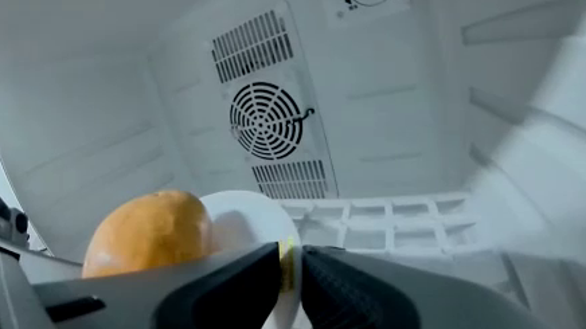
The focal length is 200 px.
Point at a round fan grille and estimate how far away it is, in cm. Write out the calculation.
Pixel: (265, 113)
Opposite edges: (266, 82), (266, 159)
Size in the image = 159 - 82 = 77 px
True size ~ 7.8 cm
Distance = focal length * true size / size in the image = 200 * 7.8 / 77 = 20.3 cm
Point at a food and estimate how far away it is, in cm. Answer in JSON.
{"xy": [167, 227], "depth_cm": 10.6}
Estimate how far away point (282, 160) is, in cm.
21.6
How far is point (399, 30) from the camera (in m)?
0.129
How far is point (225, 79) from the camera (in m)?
0.204
